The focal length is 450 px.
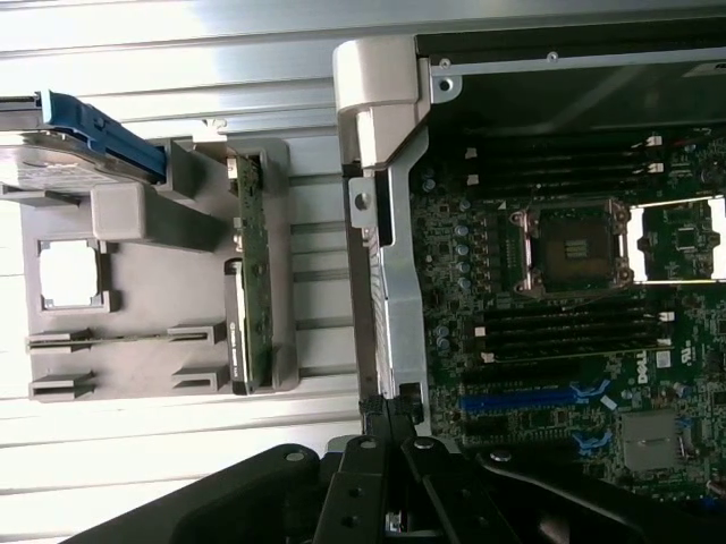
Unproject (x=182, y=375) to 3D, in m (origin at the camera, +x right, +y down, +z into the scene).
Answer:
(-0.139, 0.076, 0.345)

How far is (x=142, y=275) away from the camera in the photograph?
1.197 ft

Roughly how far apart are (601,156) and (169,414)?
16.18 inches

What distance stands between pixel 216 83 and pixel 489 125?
0.223 metres

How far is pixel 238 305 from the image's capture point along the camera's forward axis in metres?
0.290

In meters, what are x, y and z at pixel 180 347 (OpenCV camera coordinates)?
(-0.149, 0.057, 0.365)

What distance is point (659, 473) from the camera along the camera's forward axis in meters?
0.362

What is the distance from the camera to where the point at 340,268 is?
14.60 inches

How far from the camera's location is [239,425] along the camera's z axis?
0.373 m

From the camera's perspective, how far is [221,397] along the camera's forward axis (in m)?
0.373

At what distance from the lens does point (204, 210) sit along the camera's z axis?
1.194ft

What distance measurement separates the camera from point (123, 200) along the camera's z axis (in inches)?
8.81

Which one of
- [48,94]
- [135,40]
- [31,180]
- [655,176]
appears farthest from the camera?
[135,40]

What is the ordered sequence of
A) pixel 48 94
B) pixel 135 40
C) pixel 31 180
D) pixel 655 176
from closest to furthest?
pixel 48 94 → pixel 31 180 → pixel 655 176 → pixel 135 40

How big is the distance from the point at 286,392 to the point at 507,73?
285 mm

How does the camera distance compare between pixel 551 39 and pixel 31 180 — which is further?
pixel 31 180

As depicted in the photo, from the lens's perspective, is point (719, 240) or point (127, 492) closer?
point (719, 240)

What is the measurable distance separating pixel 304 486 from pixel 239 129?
0.330 meters

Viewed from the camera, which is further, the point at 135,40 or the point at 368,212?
the point at 135,40

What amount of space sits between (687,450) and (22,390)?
0.556 m

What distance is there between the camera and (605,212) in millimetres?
354

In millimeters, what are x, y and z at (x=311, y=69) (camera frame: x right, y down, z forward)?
(-42, -171, 366)

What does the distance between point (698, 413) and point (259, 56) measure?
0.465 metres
